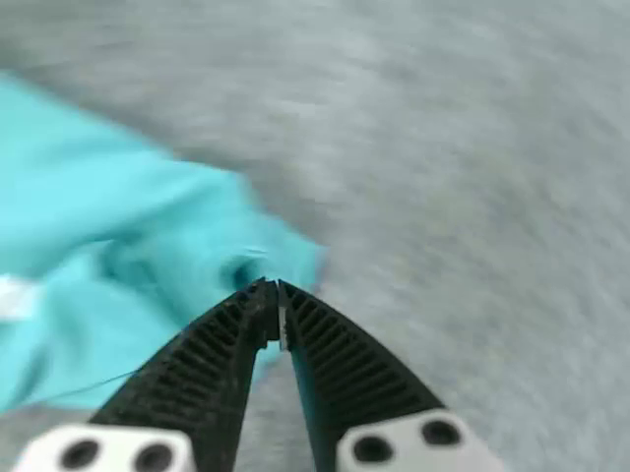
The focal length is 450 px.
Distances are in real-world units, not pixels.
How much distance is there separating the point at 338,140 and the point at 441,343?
0.118 metres

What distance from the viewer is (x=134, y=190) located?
0.193 m

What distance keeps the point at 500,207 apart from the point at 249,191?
124 mm

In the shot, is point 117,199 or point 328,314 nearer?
point 328,314

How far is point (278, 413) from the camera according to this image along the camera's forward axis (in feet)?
0.749

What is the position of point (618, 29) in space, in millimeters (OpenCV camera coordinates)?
(148, -97, 213)

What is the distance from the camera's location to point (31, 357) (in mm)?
190

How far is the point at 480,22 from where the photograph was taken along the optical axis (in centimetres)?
20.4

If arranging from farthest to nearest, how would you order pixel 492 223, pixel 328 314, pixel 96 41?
pixel 492 223 > pixel 96 41 > pixel 328 314

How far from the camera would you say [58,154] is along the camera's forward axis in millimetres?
189

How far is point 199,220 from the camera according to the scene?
0.201 metres

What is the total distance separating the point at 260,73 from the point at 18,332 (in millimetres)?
151

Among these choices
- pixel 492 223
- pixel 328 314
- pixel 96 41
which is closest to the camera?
pixel 328 314

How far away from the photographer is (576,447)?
0.260 metres

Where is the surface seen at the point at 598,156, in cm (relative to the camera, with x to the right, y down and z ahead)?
(14.5, -3.7, 22.5)

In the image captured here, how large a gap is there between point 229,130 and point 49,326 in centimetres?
11.4

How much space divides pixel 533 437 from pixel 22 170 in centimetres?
29.2

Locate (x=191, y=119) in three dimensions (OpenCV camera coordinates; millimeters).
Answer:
(-51, -48, 194)

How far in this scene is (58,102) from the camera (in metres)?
0.186

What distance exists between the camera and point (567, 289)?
237 mm

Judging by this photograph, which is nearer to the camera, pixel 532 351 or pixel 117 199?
pixel 117 199

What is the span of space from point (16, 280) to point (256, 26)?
15.0 cm
